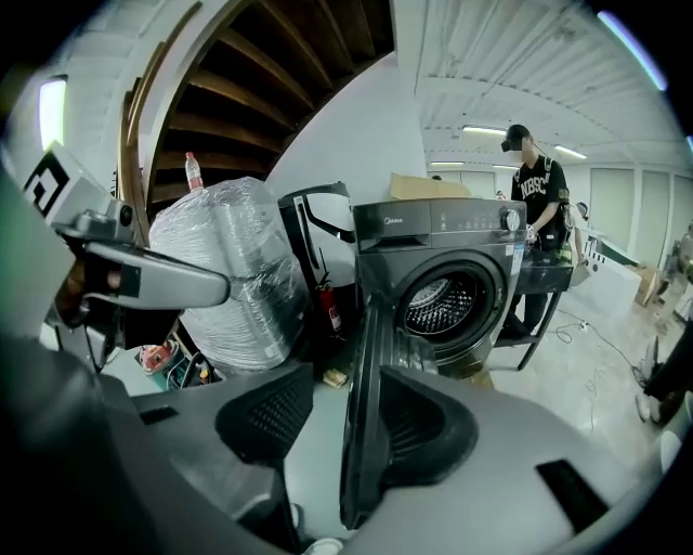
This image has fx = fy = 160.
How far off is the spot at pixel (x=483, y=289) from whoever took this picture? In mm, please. Roughly 482mm.
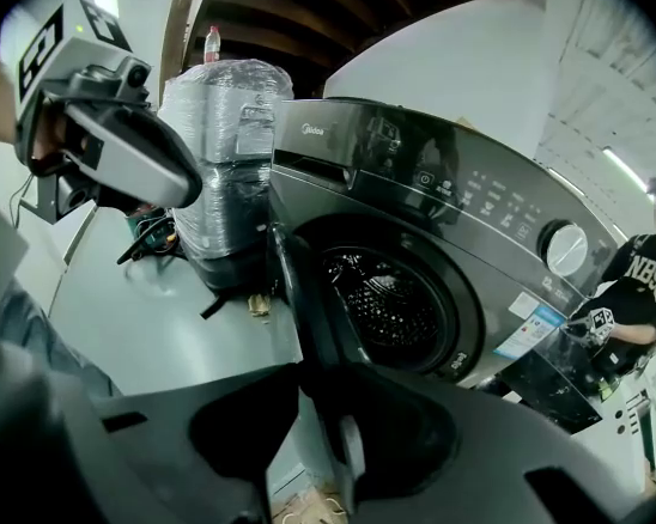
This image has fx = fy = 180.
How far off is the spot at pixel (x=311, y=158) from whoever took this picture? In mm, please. Roughly 271mm.
